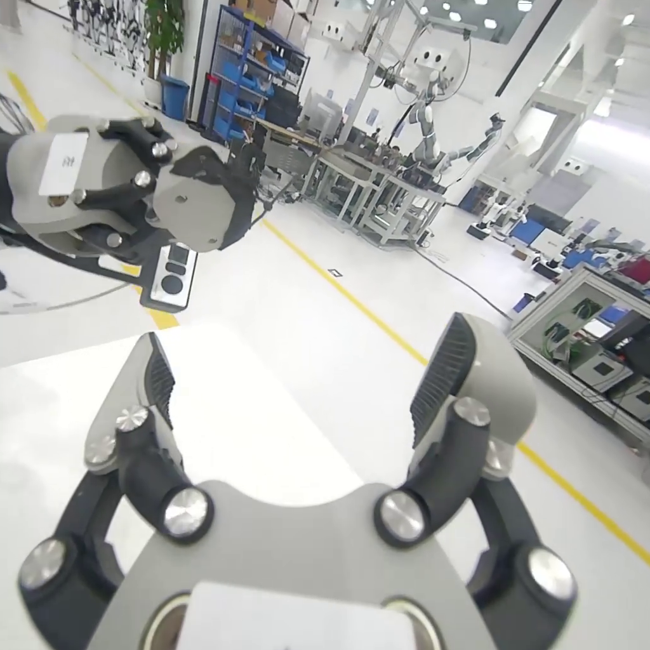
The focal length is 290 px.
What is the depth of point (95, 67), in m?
4.730
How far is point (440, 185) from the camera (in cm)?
399.6
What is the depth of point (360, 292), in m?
2.625
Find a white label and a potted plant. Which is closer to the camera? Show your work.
White label: at (234, 627), depth ≈ 4.3 cm
Potted plant: at (163, 14), depth ≈ 398.3 cm
Compare the depths: 4.3 < 398.3
Closer to the camera: white label
